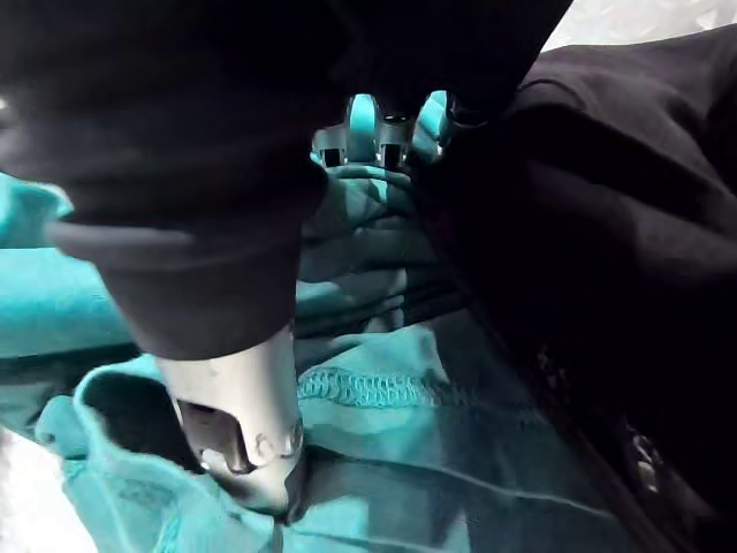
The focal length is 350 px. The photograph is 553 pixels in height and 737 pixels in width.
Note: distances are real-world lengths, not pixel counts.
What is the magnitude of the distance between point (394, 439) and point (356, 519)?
0.020m

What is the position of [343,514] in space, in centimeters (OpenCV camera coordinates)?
(-0.4, 5.2, 8.0)

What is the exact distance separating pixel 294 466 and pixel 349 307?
1.89 inches

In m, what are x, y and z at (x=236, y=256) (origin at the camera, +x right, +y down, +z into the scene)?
(-0.018, -0.005, 0.051)

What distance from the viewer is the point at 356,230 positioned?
111 mm

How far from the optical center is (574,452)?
7.0 cm

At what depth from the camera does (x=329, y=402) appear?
0.304 ft

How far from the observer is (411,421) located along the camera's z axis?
9.2cm

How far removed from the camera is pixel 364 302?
104mm

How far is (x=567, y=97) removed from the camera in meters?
0.090

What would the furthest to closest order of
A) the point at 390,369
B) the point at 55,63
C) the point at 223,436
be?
the point at 390,369 → the point at 223,436 → the point at 55,63

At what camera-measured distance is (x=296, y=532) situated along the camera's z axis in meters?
0.076

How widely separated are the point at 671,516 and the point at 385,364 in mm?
80

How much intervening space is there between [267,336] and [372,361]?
0.150ft

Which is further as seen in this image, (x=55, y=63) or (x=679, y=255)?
(x=679, y=255)

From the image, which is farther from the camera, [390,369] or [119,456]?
[390,369]

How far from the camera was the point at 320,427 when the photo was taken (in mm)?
89

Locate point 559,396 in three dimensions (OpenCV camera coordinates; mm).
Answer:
(42, 22, 72)

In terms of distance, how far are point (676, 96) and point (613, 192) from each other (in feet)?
0.141

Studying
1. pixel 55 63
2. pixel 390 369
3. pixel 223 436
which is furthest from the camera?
pixel 390 369

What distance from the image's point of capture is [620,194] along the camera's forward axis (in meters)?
0.083
